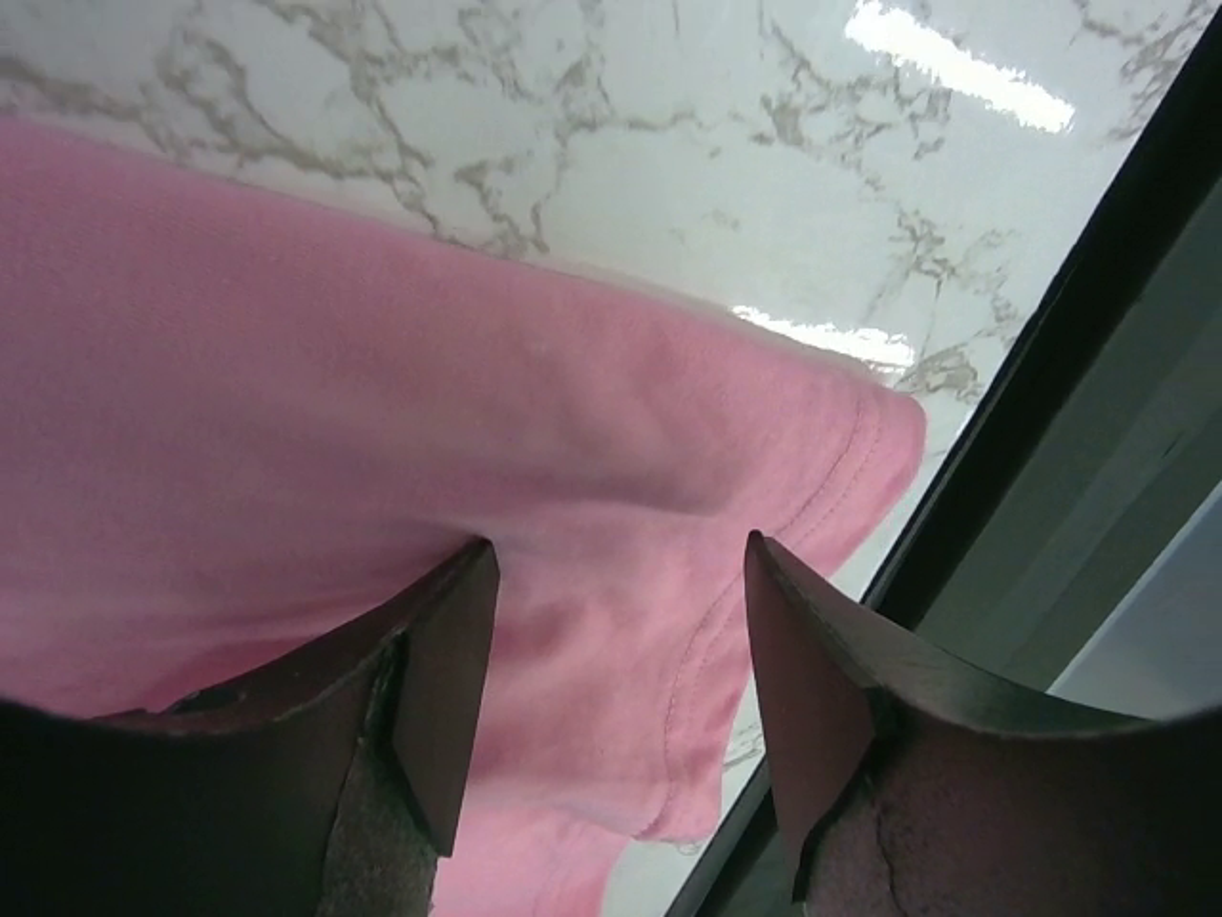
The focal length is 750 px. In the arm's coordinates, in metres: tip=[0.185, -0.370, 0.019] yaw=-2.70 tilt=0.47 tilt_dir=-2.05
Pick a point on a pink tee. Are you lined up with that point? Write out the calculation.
Pink tee: pixel (287, 384)
Going straight down, the gripper lands at: (603, 538)
Gap right in the image ≈ -0.050 m
Gap up in the image ≈ 0.049 m
Image right, in the arm's axes = (cos(yaw), sin(yaw)) = (cos(-2.70), sin(-2.70)) = (-0.904, -0.427)
Image up, in the arm's axes = (-sin(yaw), cos(yaw)) = (0.427, -0.904)
Move = gap right × image right + gap up × image up = -0.050 × (-0.904, -0.427) + 0.049 × (0.427, -0.904) = (0.066, -0.023) m
Goal = tip + move = (0.185, -0.370) + (0.066, -0.023) = (0.251, -0.393) m
Distance to move = √(0.066² + (-0.023)²) = 0.070 m
Lined up (within 0.02 m)? 0.070 ≥ 0.02, so no
